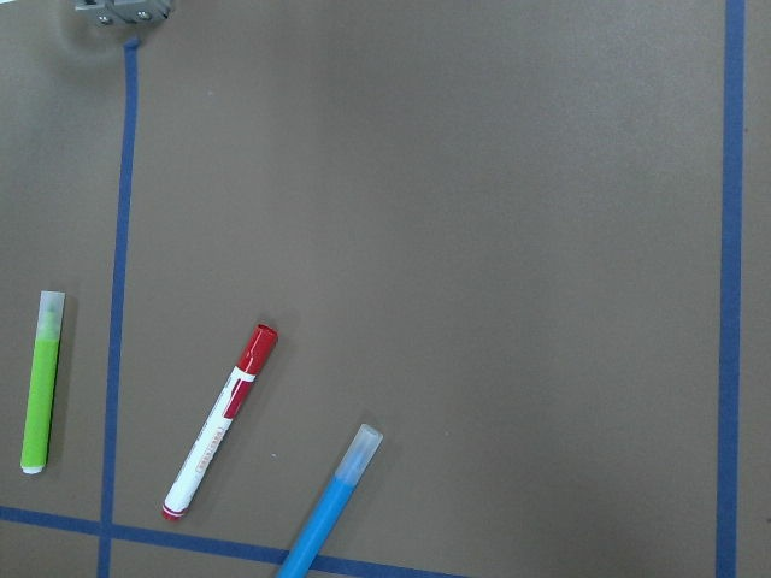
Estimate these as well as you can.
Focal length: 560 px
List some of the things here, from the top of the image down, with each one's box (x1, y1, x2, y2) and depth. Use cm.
- green marker: [20, 291, 65, 474]; 40.6 cm
- red and white marker: [161, 324, 278, 521]; 36.3 cm
- blue marker: [277, 424, 383, 578]; 34.3 cm

